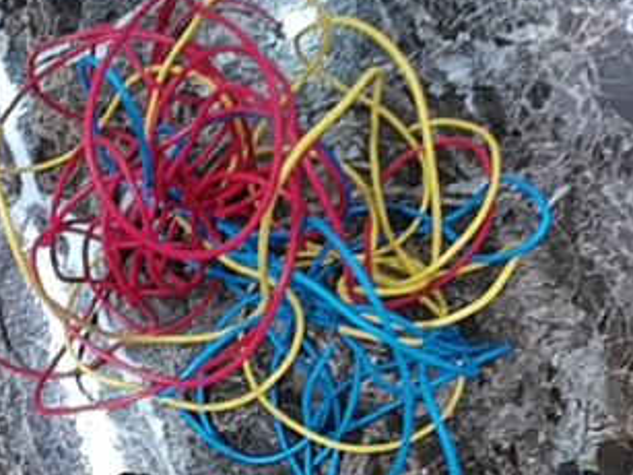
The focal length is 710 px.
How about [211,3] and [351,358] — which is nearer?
[351,358]

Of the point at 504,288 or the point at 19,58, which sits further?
the point at 19,58

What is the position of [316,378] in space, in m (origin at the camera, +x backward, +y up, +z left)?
(-0.204, -0.041, 0.000)

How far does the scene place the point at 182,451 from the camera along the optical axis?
0.202 metres

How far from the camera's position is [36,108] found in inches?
8.95

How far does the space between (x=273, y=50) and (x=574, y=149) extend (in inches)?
4.06

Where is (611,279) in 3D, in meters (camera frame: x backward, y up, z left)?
(-0.205, -0.014, -0.090)

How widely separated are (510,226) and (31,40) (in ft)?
0.578

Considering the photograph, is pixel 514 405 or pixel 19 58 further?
pixel 19 58

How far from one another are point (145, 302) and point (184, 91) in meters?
0.066

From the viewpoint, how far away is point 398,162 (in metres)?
0.214

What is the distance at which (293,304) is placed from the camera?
19.9 cm

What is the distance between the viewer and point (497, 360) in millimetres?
202

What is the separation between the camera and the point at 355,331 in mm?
198

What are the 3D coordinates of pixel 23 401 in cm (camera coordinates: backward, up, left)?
(-20.8, -5.3, 9.2)

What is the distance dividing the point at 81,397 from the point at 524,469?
13.4 cm

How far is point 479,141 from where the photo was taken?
21.6 centimetres

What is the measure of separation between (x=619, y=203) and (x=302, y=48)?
11.4cm

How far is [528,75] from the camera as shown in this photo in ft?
0.720

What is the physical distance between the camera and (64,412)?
0.206m

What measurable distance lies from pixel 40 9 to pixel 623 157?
0.210m
